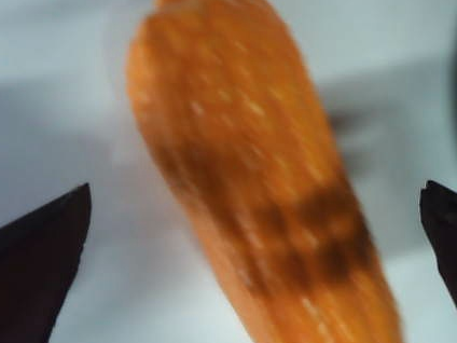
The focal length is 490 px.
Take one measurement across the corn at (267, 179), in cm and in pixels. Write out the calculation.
Actual span ≈ 4.8 cm
Edges: (184, 214), (339, 150)
Span in the image = √((339 - 184)² + (214 - 150)²) = 168 px
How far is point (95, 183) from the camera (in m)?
0.166
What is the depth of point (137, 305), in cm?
16.7
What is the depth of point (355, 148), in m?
0.182
